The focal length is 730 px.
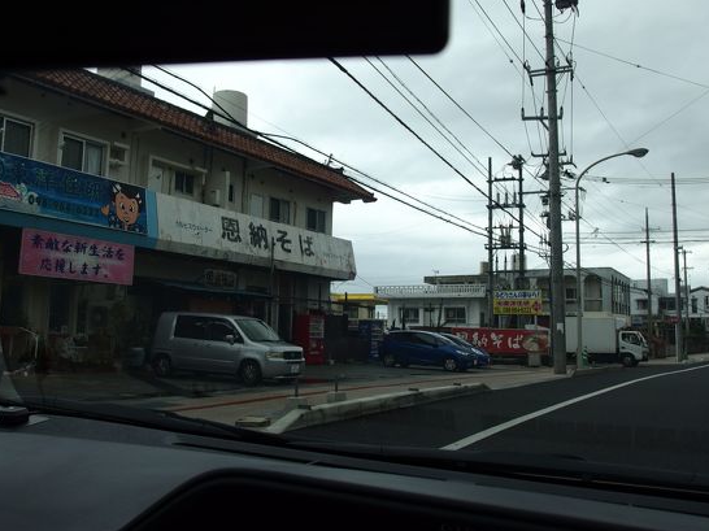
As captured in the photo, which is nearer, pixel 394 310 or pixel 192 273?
pixel 192 273

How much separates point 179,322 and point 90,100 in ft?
17.5

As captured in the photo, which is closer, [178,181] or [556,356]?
[178,181]

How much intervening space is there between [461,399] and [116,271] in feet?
32.3

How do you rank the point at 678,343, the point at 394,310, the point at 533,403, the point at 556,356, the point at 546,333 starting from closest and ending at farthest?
the point at 533,403 → the point at 556,356 → the point at 546,333 → the point at 678,343 → the point at 394,310

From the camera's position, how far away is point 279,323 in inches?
951

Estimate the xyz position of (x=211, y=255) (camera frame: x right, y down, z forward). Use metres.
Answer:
(-3.85, -0.28, 19.44)

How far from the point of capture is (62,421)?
13.5ft

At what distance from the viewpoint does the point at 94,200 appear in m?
16.2

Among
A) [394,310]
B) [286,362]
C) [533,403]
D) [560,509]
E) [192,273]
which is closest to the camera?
[560,509]

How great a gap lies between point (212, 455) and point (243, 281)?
63.0ft

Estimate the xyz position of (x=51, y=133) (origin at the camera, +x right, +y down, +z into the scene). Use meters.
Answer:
(-6.81, -2.97, 16.14)

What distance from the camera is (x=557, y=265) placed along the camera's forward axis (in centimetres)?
2479

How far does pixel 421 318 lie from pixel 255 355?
156 feet

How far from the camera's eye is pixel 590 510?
250 cm

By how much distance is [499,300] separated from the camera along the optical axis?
38221 mm

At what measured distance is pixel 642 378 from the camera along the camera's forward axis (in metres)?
19.7

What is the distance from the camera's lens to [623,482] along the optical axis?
2.97 meters

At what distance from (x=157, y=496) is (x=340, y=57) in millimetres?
1946

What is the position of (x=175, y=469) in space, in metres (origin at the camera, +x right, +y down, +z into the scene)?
(-0.79, 0.90, 3.23)

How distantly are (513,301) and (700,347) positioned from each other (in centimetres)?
4619

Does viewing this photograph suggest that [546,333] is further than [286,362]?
Yes

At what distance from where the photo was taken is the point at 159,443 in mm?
3616
